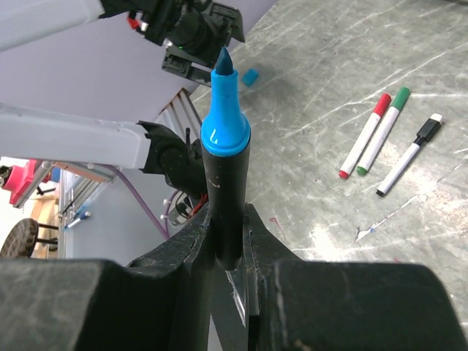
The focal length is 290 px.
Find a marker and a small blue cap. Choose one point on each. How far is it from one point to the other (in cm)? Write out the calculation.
Marker: pixel (431, 127), depth ≈ 32.1 cm
Small blue cap: pixel (251, 76), depth ≈ 56.1 cm
Gap in the image plane ≈ 23.8 cm
Depth gap = 56.1 − 32.1 = 24.0 cm
Total distance = √(gap in the image plane² + depth gap²) = √(23.8² + 24.0²) = 33.8 cm
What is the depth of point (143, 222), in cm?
61.4
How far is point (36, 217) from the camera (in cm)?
216.1
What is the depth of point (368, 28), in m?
0.44
